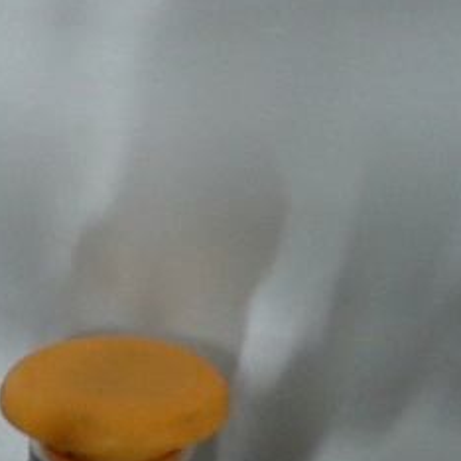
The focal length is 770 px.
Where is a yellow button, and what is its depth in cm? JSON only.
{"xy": [115, 400], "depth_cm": 12.8}
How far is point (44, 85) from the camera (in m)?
0.15
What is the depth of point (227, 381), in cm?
16.2
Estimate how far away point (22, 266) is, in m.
0.13
